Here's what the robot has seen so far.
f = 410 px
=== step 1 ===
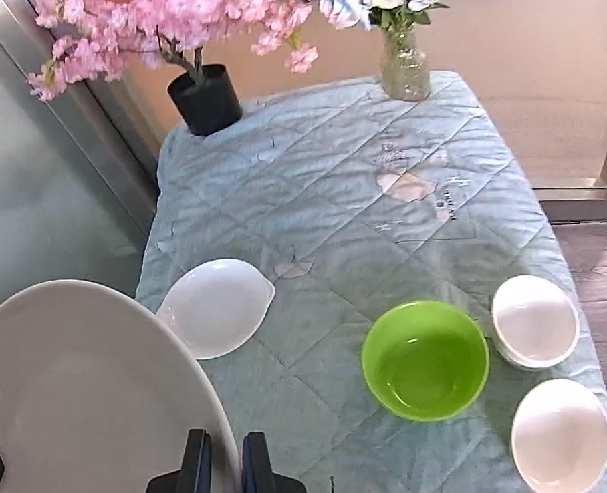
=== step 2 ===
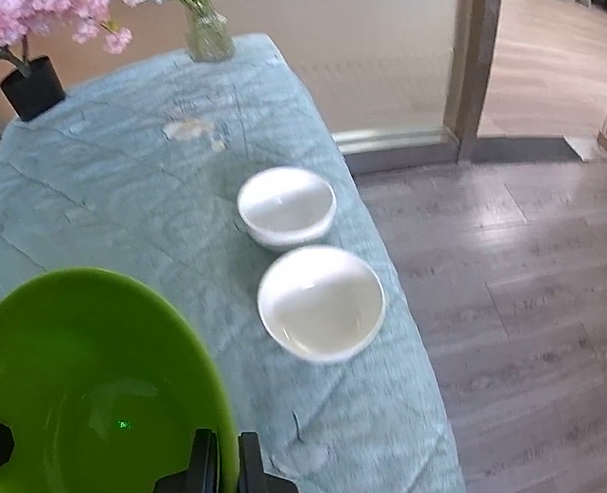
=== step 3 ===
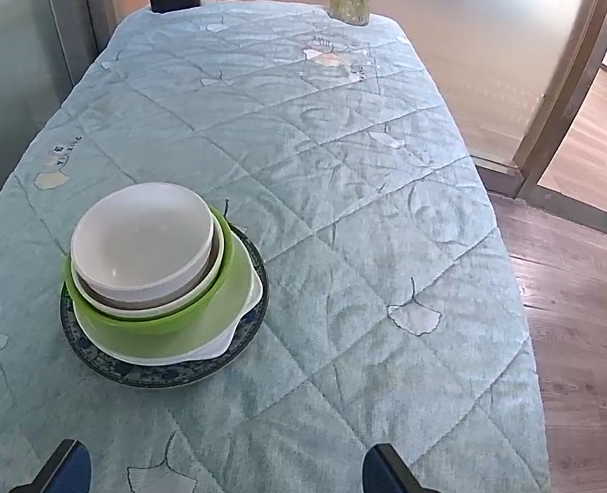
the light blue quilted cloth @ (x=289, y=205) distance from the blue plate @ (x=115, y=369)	23.6 centimetres.
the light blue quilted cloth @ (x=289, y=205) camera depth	42.2 centimetres.
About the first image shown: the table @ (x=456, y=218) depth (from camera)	52.3 centimetres.
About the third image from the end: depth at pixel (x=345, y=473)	34.5 centimetres.
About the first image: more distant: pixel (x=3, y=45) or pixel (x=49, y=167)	Pixel (x=49, y=167).
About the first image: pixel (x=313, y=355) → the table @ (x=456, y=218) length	26.6 centimetres.
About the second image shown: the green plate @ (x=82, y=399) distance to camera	13.8 centimetres.
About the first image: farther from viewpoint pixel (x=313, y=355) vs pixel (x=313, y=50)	Pixel (x=313, y=50).
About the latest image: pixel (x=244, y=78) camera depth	59.2 centimetres.
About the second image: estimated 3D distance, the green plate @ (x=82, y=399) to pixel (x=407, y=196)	115.1 centimetres.
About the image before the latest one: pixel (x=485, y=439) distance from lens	74.2 centimetres.
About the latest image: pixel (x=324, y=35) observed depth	75.2 centimetres.
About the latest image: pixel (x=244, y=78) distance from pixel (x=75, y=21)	61.1 centimetres.
